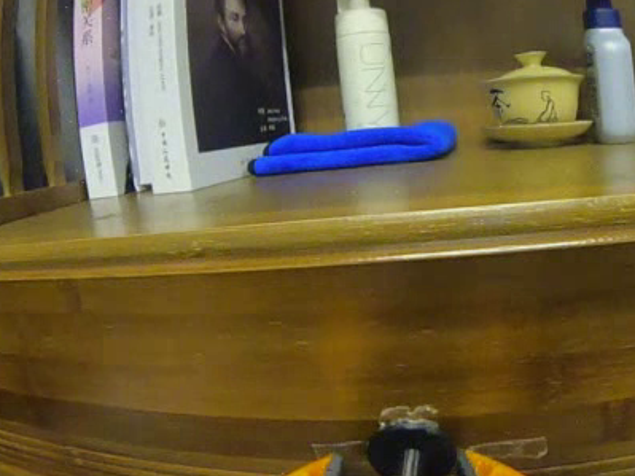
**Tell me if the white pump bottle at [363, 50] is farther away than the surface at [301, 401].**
Yes

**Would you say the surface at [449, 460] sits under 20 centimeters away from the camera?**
Yes

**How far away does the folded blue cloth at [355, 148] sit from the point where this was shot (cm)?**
33.9

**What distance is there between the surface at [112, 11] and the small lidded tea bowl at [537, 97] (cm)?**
32.7

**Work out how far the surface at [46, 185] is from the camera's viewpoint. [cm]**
34.5

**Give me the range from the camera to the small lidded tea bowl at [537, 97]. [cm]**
32.9

